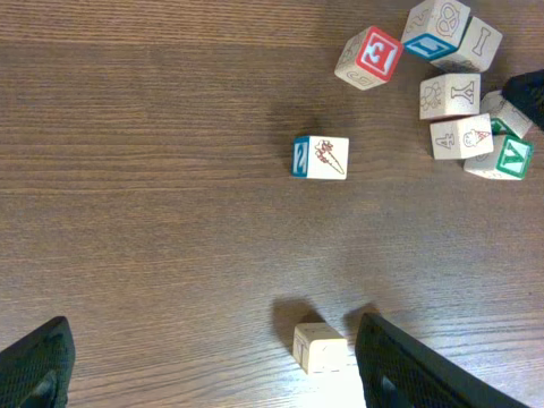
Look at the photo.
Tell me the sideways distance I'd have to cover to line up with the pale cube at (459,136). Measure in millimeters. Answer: Best guess: 186 mm to the right.
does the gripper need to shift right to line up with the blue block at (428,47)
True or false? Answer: True.
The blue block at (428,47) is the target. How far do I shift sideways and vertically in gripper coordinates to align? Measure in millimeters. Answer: Shift 163 mm to the right and 58 mm up.
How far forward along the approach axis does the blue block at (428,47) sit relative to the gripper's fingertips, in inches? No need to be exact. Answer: About 9 in, forward only.
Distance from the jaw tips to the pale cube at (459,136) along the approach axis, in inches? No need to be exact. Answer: Roughly 8 in.
